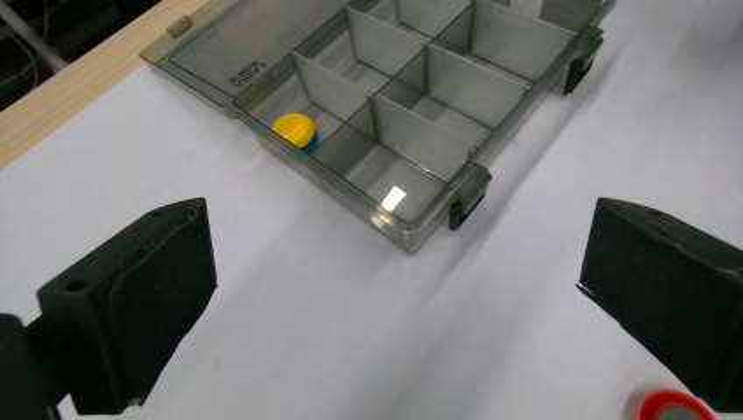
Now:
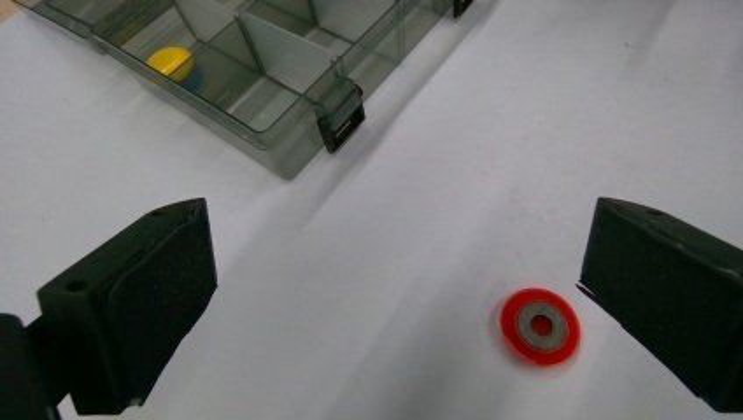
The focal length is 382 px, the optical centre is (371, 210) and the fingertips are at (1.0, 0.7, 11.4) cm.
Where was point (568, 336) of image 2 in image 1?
out of view
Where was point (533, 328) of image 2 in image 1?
out of view
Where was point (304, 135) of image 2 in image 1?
[434, 216]
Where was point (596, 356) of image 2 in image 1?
out of view
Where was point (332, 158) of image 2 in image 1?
[452, 233]
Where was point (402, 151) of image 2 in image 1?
[520, 231]
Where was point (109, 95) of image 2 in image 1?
[231, 152]
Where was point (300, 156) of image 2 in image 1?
[427, 233]
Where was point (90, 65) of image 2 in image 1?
[213, 123]
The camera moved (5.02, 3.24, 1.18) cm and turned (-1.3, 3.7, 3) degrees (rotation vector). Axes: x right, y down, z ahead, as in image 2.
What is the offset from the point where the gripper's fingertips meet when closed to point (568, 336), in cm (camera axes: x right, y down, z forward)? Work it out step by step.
In image 1: out of view, so can't triangulate
Estimated depth ~ 14.1 cm
Right of the camera = (x - centre x) * depth / focal length = (568 - 371) * 14.1 / 382 = 7.3 cm
Down from the camera = (y - centre y) * depth / focal length = (336 - 210) * 14.1 / 382 = 4.7 cm
From the fingertips = (right, down, depth) - fingertips = (7.3, 4.7, 14.1) - (1.0, 0.7, 11.4) = (6.3, 4.0, 2.7) cm
Would the fingertips close on that exact spot? no
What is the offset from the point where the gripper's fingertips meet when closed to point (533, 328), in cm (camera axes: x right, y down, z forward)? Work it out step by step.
In image 1: out of view, so can't triangulate
Estimated depth ~ 14.4 cm
Right of the camera = (x - centre x) * depth / focal length = (533 - 371) * 14.4 / 382 = 6.1 cm
Down from the camera = (y - centre y) * depth / focal length = (328 - 210) * 14.4 / 382 = 4.4 cm
From the fingertips = (right, down, depth) - fingertips = (6.1, 4.4, 14.4) - (1.0, 0.7, 11.4) = (5.1, 3.7, 3.0) cm
Would the fingertips close on that exact spot? no
